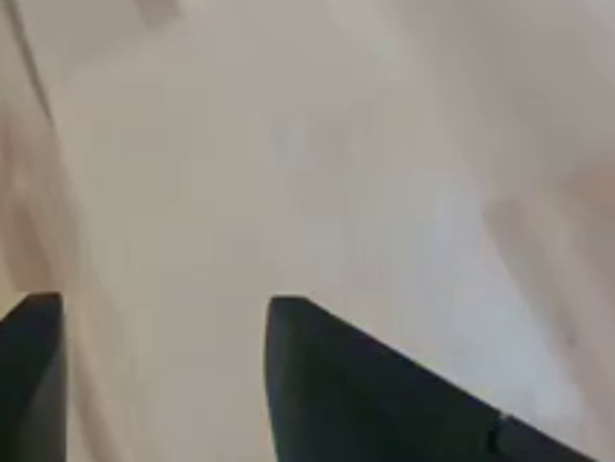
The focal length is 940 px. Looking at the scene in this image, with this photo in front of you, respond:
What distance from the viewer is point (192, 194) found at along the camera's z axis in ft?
0.77

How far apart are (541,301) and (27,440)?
6.39 inches

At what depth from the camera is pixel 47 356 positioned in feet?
0.28

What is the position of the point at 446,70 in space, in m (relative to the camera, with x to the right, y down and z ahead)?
(0.032, -0.039, 0.238)

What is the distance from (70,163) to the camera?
0.24m

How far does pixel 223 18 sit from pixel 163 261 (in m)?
0.07

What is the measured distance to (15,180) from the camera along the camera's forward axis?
242 mm

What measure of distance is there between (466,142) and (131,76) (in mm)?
86

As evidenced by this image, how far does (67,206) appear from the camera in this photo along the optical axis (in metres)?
0.24

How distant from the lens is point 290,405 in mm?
98

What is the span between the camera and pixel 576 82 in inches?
9.20

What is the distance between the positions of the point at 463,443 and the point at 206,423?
0.488 ft

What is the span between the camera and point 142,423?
8.60 inches

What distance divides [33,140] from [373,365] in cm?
17.8

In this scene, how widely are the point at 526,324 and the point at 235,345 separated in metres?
0.06

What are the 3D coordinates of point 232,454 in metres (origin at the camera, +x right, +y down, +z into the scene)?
(-0.018, 0.050, 0.215)

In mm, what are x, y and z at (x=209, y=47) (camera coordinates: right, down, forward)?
(-27, -49, 247)

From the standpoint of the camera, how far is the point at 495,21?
0.789ft
